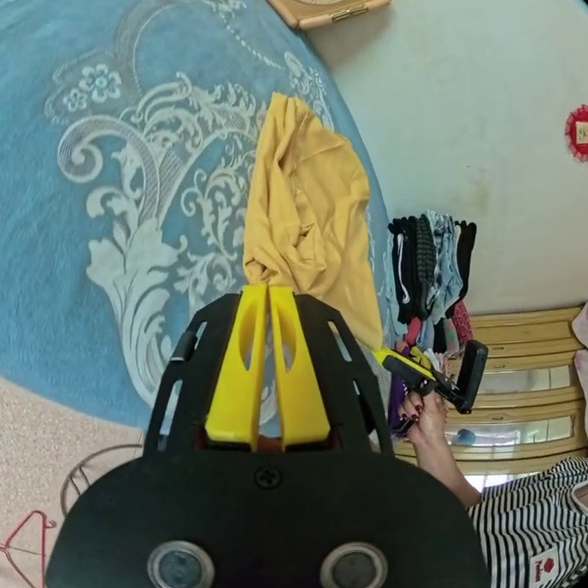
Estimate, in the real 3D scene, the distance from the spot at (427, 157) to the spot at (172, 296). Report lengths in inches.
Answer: 56.4in
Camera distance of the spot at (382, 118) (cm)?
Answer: 97.5cm
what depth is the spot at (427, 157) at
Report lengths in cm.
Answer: 108.6cm
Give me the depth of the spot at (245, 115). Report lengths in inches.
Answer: 13.1in
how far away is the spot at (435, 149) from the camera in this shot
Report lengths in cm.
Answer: 103.5cm
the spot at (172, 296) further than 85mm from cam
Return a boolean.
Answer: True
